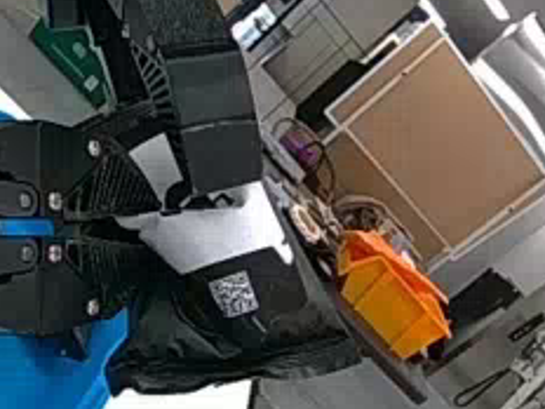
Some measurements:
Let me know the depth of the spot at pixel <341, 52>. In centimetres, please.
about 585.6 cm
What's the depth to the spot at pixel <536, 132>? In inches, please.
about 223.7 in
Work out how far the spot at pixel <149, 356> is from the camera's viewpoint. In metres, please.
about 0.223 m
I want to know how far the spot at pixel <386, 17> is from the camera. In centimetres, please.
about 589.0 cm
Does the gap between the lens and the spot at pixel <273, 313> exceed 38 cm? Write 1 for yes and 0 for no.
0
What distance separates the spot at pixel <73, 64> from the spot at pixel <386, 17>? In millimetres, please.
about 4030 mm
